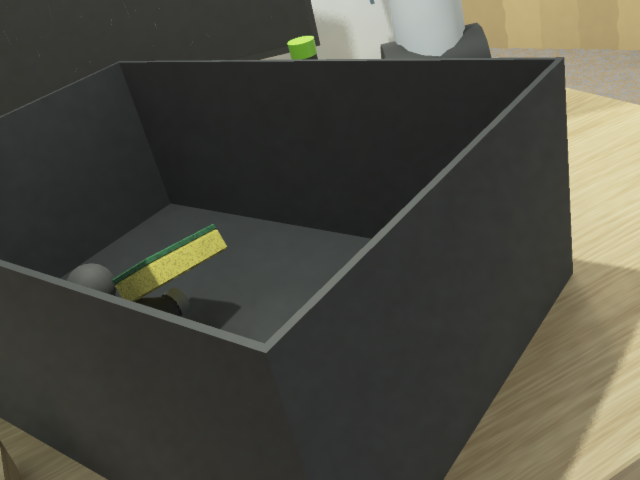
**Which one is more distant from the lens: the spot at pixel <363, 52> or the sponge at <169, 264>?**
The spot at pixel <363, 52> is further away.

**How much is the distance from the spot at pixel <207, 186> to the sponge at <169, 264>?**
I'd say 31.3 cm.

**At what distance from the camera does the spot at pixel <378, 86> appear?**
Its depth is about 70.3 cm.

